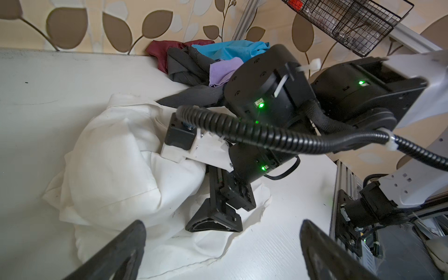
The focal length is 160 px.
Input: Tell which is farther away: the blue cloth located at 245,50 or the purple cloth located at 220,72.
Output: The blue cloth.
